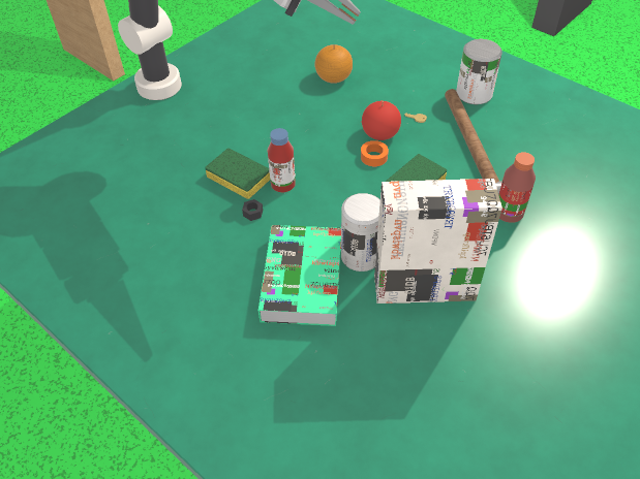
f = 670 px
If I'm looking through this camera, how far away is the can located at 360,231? The camera is 1.016 m from the can located at 360,231.
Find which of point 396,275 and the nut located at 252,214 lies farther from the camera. The farther one is the nut located at 252,214.
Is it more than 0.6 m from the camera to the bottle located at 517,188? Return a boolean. true
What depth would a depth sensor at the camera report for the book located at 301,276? 1.049 m.
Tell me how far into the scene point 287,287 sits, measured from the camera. 1.035 m, roughly.
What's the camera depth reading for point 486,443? Close to 0.904 m.
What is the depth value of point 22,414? I'd say 1.713 m.
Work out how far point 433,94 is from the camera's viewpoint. Point 433,94 sits about 1.390 m away.
